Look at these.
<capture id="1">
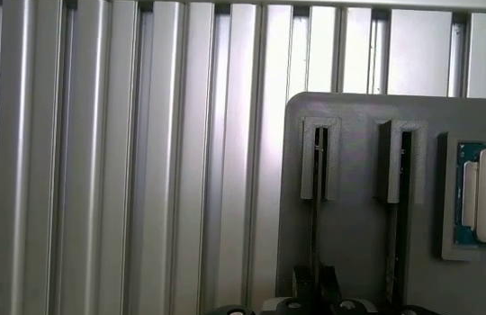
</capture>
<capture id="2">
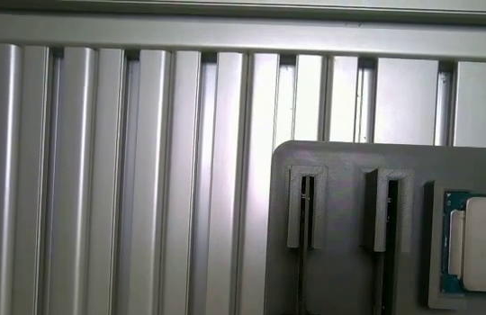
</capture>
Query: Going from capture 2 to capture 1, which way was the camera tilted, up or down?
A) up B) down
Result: B
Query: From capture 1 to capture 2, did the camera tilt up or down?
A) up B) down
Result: A
